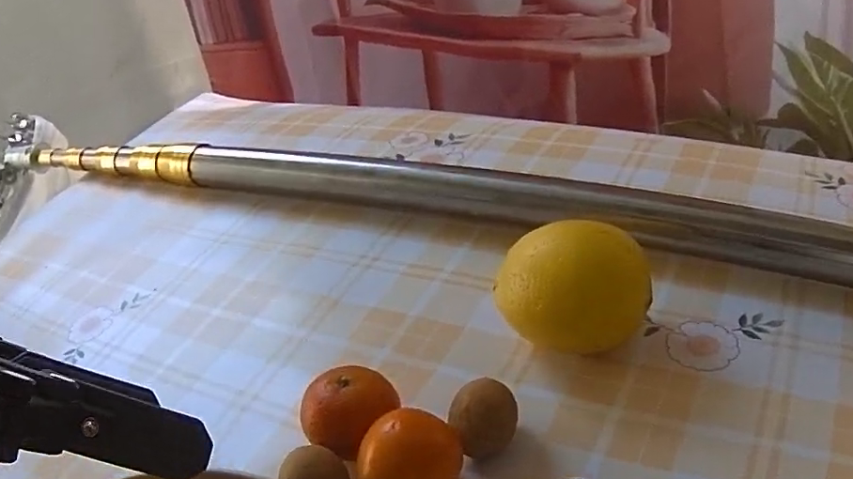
Q1. Which half of the photo, right or left, would you crop off to get rid of the yellow fruit at pixel (575, 280)?
A1. right

Q2. If this photo were rotated a quarter turn counterclockwise, would the yellow fruit at pixel (575, 280) end up below or above the small orange at pixel (408, 454)?
A2. above

